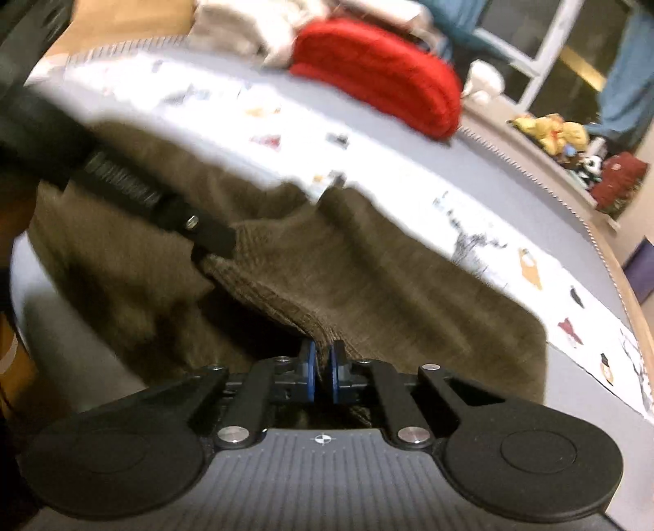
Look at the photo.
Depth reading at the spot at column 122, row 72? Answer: Around 23.9 inches.
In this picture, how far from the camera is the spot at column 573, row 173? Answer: Around 44.7 inches.
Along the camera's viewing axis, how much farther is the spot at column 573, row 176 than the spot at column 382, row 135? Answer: Around 14.5 inches.
